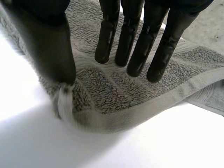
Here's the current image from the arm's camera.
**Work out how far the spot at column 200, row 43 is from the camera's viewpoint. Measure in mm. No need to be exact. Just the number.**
586

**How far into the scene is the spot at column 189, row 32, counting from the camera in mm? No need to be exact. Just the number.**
606

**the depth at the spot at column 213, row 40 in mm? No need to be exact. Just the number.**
554

